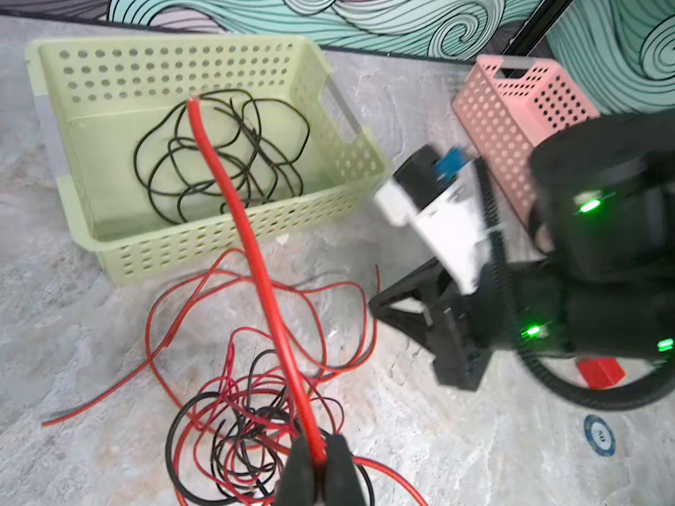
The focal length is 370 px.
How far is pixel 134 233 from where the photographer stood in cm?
34.3

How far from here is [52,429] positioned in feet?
0.858

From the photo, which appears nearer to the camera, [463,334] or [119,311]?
[463,334]

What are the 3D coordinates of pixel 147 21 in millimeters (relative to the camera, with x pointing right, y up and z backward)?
(-267, 304, -493)

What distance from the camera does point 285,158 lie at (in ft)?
1.462

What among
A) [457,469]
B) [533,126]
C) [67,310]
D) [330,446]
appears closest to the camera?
[330,446]

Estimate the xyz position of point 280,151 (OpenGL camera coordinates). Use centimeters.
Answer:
(-7.2, 11.6, -44.7)

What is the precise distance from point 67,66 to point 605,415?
0.678 meters

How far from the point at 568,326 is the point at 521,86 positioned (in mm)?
584

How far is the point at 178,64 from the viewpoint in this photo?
0.386 metres

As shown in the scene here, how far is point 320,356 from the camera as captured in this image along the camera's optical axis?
0.360 metres

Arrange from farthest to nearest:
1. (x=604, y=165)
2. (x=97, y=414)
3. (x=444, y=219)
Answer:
(x=97, y=414), (x=444, y=219), (x=604, y=165)

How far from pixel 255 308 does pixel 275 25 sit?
0.438m

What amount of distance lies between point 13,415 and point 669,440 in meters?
0.683

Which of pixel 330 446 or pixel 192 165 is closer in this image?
pixel 330 446

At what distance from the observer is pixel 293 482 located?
0.254ft

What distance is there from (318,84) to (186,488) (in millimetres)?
405

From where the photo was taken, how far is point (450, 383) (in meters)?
0.263

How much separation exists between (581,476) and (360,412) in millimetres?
256

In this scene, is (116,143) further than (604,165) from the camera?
Yes

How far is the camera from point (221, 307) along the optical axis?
0.344m

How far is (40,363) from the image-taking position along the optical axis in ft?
0.900

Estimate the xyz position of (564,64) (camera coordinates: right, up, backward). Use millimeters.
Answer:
(431, 337, -715)
